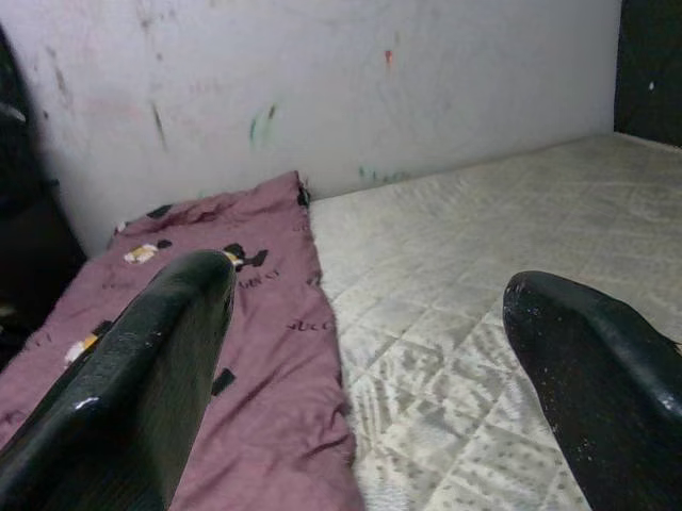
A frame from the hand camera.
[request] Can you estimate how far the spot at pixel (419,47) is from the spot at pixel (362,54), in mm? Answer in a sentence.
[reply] A string stretched from the spot at pixel (362,54) to the spot at pixel (419,47) would measure 165 mm.
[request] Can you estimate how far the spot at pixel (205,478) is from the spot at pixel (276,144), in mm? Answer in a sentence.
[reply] A string stretched from the spot at pixel (276,144) to the spot at pixel (205,478) would measure 1020 mm.
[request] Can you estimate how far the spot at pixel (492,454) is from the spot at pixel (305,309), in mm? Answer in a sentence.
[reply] A string stretched from the spot at pixel (305,309) to the spot at pixel (492,454) would measure 412 mm.
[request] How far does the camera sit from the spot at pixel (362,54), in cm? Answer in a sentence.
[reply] The distance between the lens and the spot at pixel (362,54) is 126.3 cm.
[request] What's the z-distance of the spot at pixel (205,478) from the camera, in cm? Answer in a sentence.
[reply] The spot at pixel (205,478) sits 52.5 cm from the camera.
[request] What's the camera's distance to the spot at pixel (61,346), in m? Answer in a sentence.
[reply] In this image, the depth of the spot at pixel (61,346) is roughly 0.880 m.
